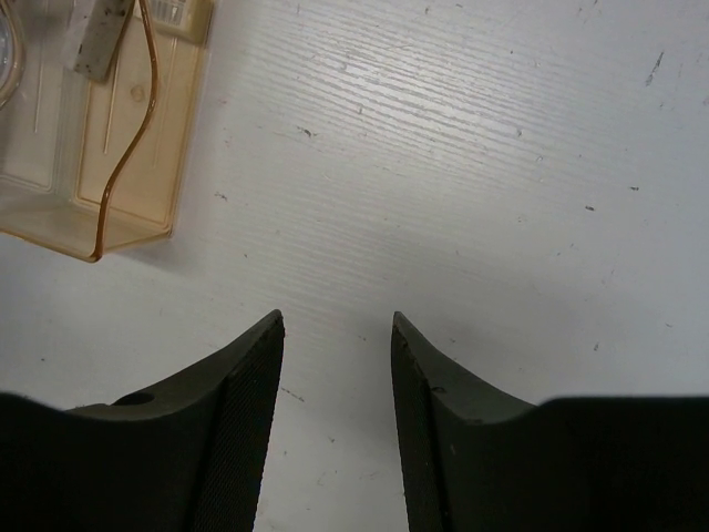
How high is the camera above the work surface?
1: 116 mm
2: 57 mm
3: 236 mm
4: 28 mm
3

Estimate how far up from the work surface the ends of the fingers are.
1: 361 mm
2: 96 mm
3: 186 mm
2

